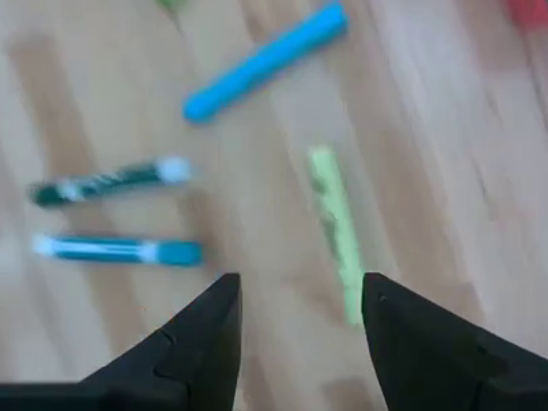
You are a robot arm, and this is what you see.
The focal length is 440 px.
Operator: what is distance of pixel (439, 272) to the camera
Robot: About 11.3 in.
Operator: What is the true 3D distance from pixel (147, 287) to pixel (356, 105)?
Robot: About 7.7 in.
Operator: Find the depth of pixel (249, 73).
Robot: About 11.1 in.
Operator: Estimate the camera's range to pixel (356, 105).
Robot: About 11.3 in.
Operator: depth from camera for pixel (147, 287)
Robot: About 12.5 in.
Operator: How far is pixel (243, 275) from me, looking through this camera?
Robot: About 12.0 in.
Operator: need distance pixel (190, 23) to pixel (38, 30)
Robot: About 4.6 in.
